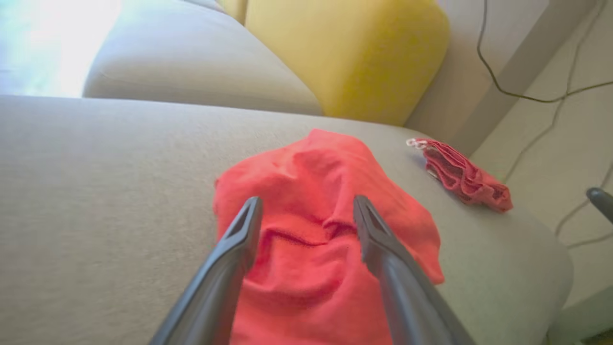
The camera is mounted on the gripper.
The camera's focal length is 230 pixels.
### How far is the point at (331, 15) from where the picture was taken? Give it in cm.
I'd estimate 71.9 centimeters.

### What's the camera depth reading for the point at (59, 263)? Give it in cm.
I'd estimate 14.5 centimeters.

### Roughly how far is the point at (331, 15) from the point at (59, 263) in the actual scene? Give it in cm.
~84.9 centimeters

